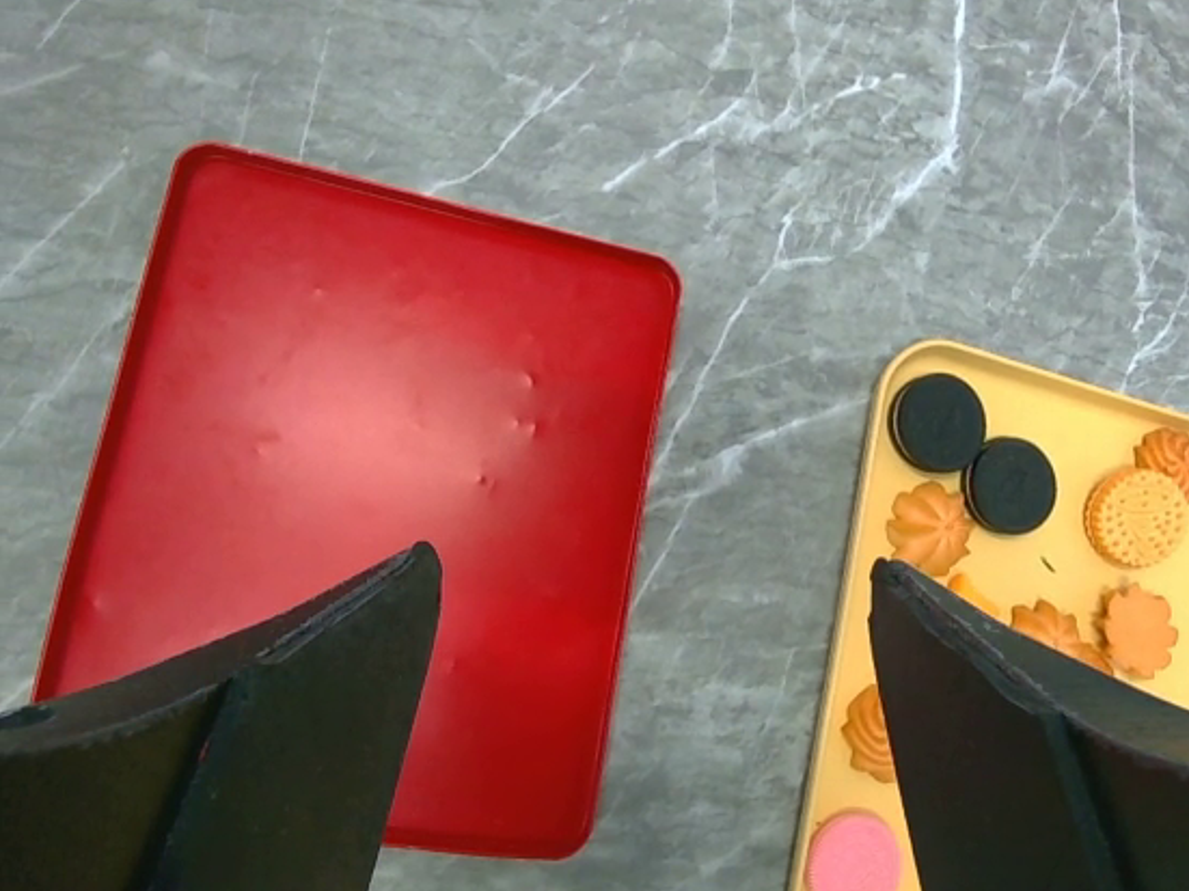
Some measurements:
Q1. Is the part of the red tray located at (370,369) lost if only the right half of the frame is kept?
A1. yes

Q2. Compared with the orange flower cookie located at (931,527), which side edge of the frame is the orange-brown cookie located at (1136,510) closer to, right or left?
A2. right

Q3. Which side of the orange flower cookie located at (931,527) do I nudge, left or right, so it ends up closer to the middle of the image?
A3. right

